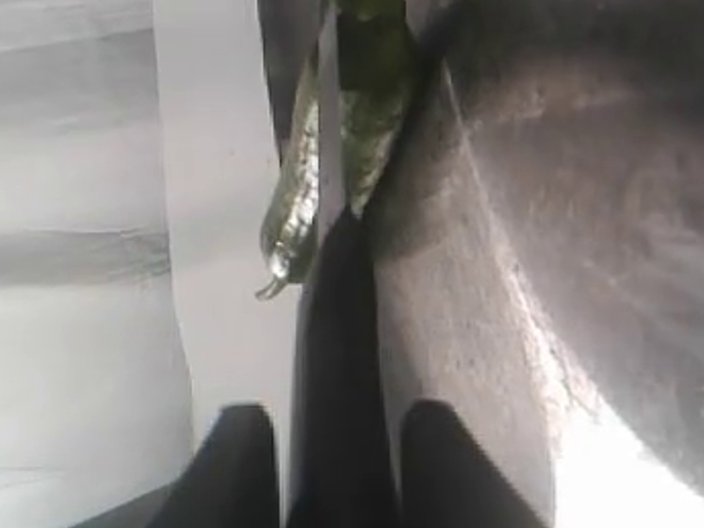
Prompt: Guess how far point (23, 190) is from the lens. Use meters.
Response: 1.038 meters

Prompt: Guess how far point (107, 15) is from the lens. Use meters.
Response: 0.916 meters

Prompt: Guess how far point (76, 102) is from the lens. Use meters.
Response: 0.981 meters

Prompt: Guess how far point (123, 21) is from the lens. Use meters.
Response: 0.927 meters

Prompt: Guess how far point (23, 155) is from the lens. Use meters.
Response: 1.007 meters

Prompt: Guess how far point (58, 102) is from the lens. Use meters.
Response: 0.974 meters

